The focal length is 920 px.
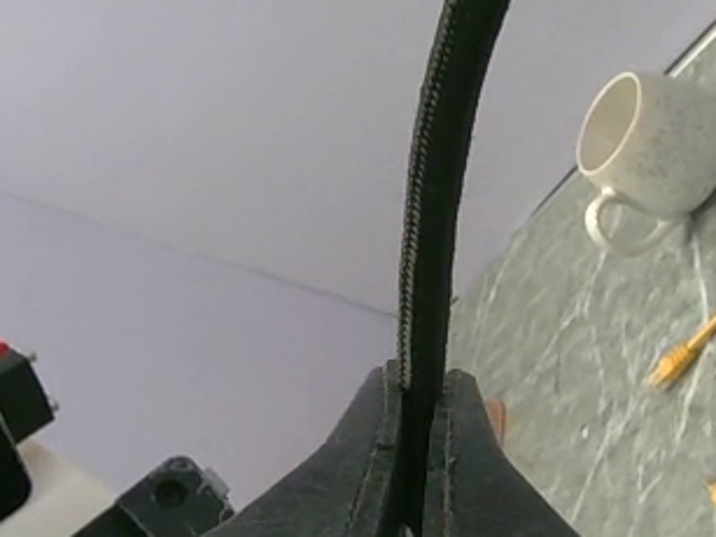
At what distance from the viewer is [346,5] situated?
755 millimetres

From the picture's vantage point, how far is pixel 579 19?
731mm

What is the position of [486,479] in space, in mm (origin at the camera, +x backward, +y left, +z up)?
(-95, -14, -22)

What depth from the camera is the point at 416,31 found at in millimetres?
769

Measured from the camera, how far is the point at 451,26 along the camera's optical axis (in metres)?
0.092

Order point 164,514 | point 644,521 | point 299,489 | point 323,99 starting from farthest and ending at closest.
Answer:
point 323,99
point 644,521
point 164,514
point 299,489

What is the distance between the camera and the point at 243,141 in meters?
0.910

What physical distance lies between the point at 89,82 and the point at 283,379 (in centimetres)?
37.8

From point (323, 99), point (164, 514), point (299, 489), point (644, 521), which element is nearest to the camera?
point (299, 489)

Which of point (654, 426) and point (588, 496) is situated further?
point (588, 496)

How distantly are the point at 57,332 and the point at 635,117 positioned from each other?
64.4cm

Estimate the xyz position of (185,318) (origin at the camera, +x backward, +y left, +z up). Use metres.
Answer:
(-1.035, 0.187, -0.056)

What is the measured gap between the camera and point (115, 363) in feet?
3.219

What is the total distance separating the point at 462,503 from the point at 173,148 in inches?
34.44

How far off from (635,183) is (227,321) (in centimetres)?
57.0

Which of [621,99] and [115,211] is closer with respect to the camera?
[621,99]

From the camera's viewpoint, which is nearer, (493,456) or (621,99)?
(493,456)

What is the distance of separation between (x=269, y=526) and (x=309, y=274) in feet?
3.291

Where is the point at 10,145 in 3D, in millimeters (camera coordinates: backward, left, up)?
(-953, 343, 121)

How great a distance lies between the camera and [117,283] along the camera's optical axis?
102.5 centimetres

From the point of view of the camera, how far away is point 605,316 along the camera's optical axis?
2.356 ft

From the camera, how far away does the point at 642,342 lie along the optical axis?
0.651 m

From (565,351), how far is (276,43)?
1.183 feet
